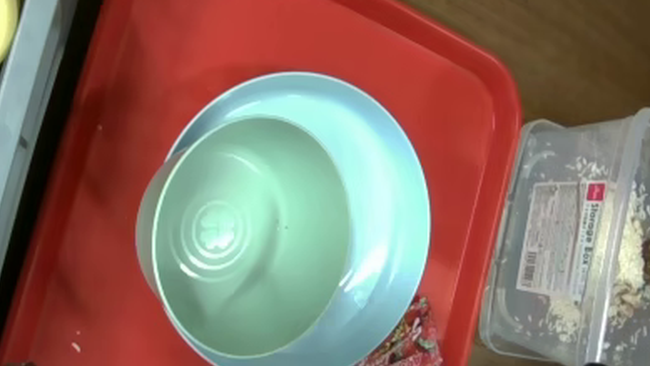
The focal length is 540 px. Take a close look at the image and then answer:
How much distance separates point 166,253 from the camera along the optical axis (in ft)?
0.94

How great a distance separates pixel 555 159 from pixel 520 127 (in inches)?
1.44

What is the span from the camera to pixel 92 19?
0.28 metres

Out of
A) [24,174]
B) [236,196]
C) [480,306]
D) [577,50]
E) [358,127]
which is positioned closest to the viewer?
[24,174]

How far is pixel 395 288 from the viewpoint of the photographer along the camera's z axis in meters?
0.36

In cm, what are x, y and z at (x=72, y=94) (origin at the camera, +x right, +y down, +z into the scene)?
(-12.8, -4.5, 27.4)

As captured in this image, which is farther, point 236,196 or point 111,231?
point 236,196

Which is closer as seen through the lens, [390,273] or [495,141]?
[390,273]

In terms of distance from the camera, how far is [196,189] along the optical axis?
0.30m

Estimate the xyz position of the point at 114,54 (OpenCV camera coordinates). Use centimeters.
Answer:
(-11.1, -6.8, 28.6)

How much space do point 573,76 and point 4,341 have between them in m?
0.45

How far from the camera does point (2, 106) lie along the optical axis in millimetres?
177

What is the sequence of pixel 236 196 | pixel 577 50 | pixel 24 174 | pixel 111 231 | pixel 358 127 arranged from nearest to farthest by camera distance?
pixel 24 174, pixel 111 231, pixel 236 196, pixel 358 127, pixel 577 50

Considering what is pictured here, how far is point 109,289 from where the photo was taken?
0.29 metres

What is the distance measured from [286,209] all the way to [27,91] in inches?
6.77

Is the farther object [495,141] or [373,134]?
[495,141]

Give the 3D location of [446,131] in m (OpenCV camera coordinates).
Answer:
(0.088, -0.037, 0.397)

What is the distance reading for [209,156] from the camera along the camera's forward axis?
1.000 feet

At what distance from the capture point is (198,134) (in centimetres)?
29.5

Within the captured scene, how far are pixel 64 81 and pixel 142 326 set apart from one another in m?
0.14

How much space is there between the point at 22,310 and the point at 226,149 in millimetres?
131

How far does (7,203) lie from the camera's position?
0.645 feet
